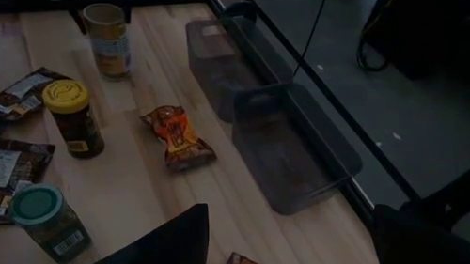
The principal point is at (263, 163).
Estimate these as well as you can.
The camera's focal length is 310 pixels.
**Question:** Compute the position of the orange packet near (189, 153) relative to the camera in cm. Axis convention: x right, y down, z forward.
**Answer:** (-11.5, -1.7, 46.7)

